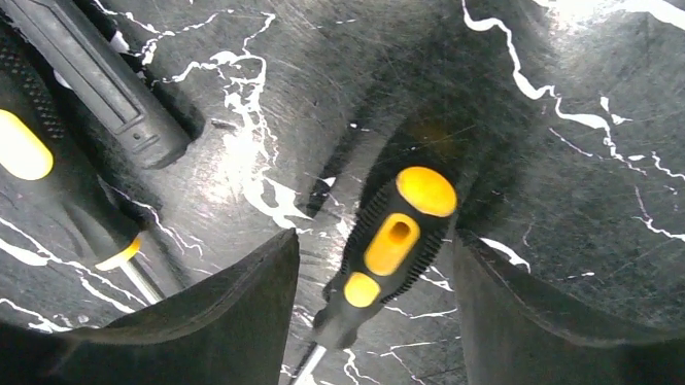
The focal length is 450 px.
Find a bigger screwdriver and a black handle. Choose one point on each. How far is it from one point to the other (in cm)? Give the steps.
Bigger screwdriver: pixel (4, 136), depth ≈ 12.6 cm
Black handle: pixel (66, 33), depth ≈ 12.0 cm
Gap across the image ≈ 3.5 cm
Depth gap = 12.6 - 12.0 = 0.6 cm
Total distance = √(gap across the image² + depth gap²) = √(3.5² + 0.6²) = 3.6 cm
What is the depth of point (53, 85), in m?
0.143
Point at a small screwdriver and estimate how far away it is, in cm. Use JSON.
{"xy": [390, 239], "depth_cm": 12.3}
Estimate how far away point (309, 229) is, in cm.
15.9
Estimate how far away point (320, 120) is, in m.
0.135
